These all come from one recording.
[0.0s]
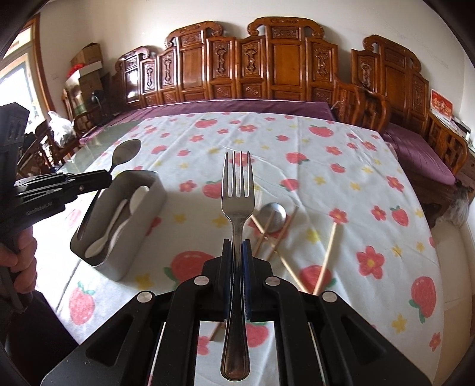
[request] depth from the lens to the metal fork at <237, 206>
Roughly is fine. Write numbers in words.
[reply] One hundred forty-six millimetres.
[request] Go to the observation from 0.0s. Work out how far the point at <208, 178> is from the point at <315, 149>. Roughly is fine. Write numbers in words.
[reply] Two hundred seventy-two millimetres.
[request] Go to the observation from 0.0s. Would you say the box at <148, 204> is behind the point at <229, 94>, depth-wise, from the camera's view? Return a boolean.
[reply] False
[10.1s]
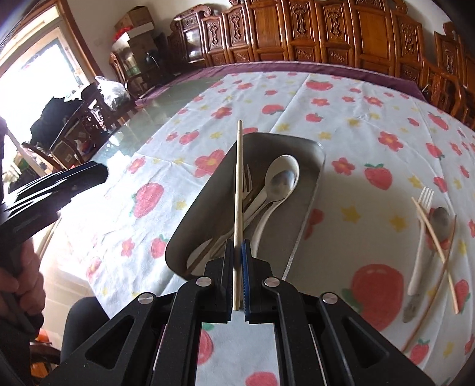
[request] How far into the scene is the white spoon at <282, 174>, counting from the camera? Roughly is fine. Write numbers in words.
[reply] Two hundred thirty millimetres.
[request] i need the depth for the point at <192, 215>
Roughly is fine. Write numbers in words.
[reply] Two hundred six millimetres.
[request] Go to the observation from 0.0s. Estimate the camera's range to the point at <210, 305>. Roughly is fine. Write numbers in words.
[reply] Sixty-nine millimetres.
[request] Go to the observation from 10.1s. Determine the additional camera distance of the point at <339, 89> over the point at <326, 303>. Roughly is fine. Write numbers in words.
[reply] Three hundred thirty-two millimetres.
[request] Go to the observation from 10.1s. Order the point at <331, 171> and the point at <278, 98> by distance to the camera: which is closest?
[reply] The point at <331, 171>.
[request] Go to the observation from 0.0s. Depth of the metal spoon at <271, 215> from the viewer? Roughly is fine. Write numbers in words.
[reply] Two hundred seventy-seven millimetres.
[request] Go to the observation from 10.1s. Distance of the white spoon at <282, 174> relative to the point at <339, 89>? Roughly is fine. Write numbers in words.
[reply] Three hundred seventy-six millimetres.
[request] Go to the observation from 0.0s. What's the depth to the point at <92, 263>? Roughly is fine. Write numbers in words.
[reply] Two hundred forty millimetres.
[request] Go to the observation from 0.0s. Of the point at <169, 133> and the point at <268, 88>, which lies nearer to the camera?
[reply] The point at <169, 133>.
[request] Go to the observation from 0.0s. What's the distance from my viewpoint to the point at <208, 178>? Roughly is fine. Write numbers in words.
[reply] Three hundred seventy-two millimetres.
